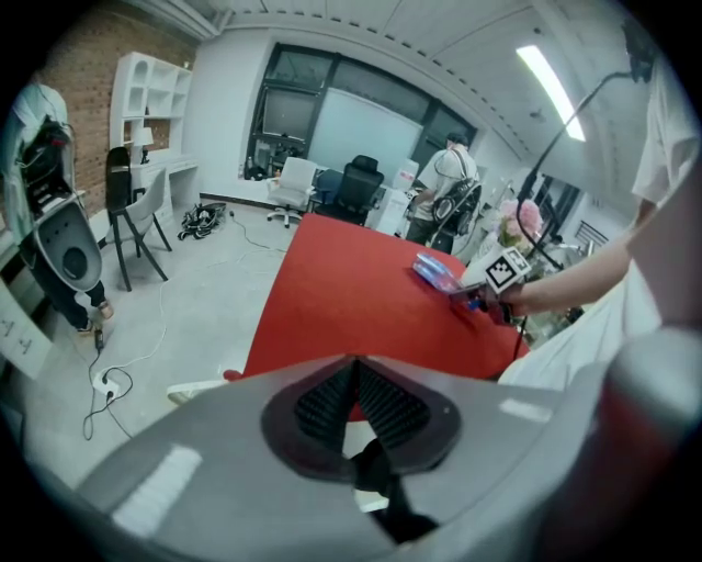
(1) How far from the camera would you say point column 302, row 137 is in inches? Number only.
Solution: 84.2
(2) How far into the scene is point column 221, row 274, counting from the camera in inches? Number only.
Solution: 45.4
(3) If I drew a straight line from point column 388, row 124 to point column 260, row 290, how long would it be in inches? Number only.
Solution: 118.8
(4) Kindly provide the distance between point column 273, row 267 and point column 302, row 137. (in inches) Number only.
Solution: 88.3
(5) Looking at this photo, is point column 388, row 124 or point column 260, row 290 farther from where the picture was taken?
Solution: point column 388, row 124
